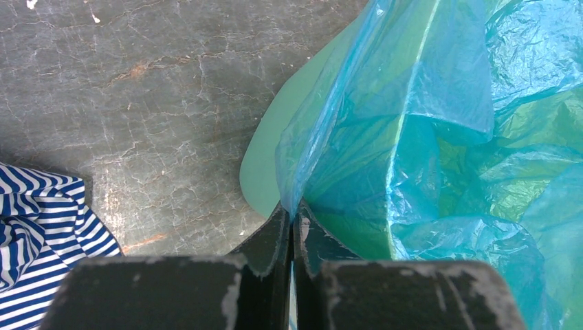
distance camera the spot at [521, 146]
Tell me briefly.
0.186 metres or so.
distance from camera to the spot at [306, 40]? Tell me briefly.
Roughly 0.370 metres from the viewpoint.
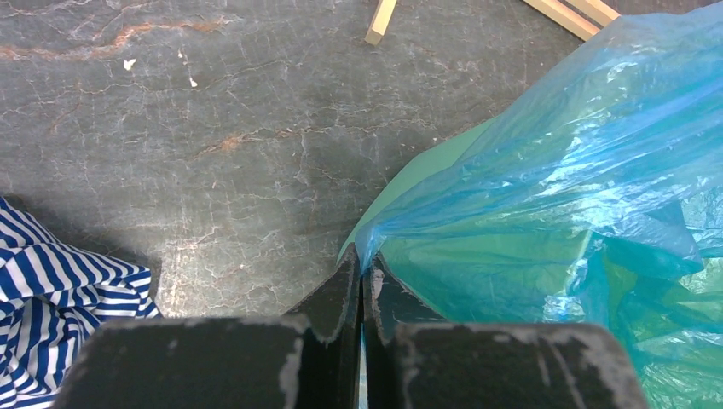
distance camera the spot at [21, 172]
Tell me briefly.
0.266 metres or so.
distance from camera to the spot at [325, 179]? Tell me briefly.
Roughly 0.335 metres from the viewpoint.
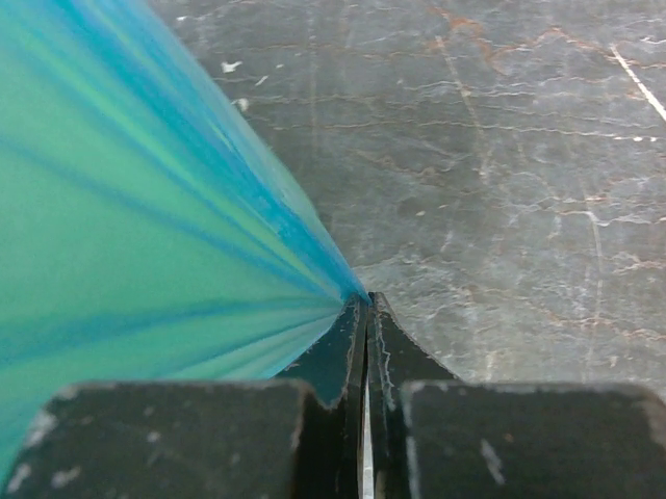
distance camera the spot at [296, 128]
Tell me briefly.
0.259 metres or so.
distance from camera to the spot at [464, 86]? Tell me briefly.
Roughly 0.235 metres from the viewpoint.
